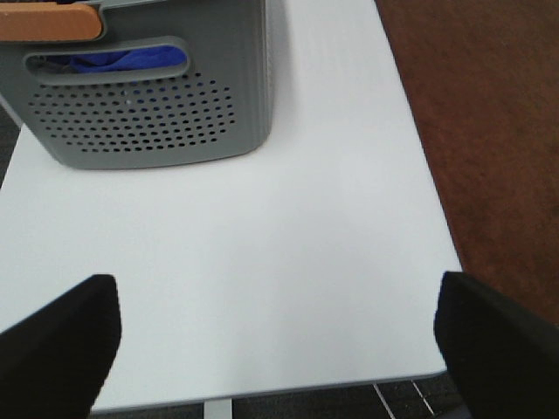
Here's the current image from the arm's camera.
The move that takes the tool tip to the grey basket at pixel (201, 109), in its own frame, is 63 millimeters left, 5 millimeters up and 278 millimeters forward.
